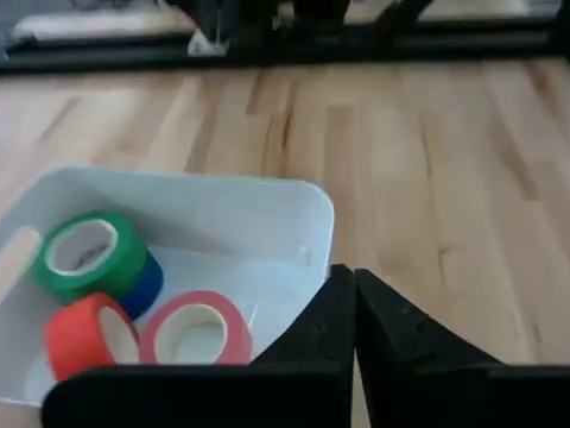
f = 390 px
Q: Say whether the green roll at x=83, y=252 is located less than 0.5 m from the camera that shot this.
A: Yes
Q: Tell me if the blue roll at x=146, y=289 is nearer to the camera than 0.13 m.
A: No
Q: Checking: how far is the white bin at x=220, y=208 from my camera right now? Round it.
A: Maybe 0.26 m.
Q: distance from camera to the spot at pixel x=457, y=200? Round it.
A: That's 0.32 m.
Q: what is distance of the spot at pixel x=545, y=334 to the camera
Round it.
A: Close to 0.23 m.
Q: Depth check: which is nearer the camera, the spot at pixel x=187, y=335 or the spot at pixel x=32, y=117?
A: The spot at pixel x=187, y=335 sits closer.
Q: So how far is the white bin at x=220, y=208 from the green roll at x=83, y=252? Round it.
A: 0.09 m
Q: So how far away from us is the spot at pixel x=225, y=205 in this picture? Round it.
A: Roughly 0.26 m.
